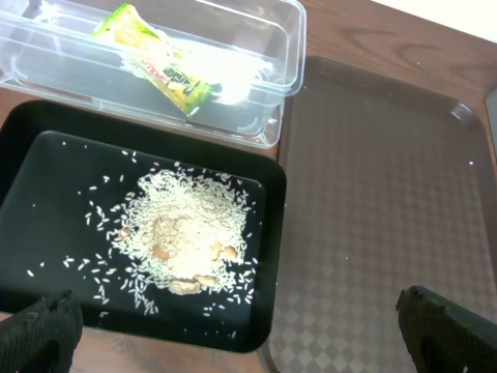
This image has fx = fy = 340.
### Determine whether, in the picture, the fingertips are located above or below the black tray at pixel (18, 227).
The fingertips appear below the black tray at pixel (18, 227) in the picture.

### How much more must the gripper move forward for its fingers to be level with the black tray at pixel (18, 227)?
The approach-axis offset between the TCP and the black tray at pixel (18, 227) is 18.5 cm.

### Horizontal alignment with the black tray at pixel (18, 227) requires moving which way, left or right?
The side of the gripper that the black tray at pixel (18, 227) is on is the left.

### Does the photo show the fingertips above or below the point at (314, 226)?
In the photo, the fingertips are below the point at (314, 226).

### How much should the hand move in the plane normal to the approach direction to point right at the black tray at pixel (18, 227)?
To center the black tray at pixel (18, 227) on the tool axis, the gripper moves 20.0 cm left and 9.4 cm down.

